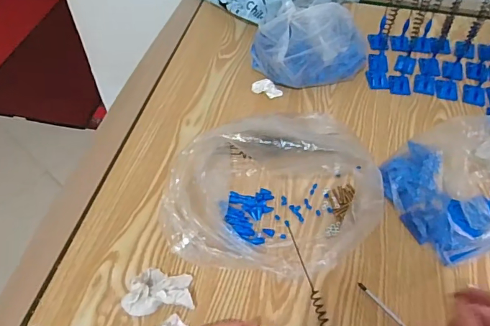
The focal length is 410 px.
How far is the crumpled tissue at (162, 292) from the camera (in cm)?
48.0
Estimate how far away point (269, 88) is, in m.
0.695
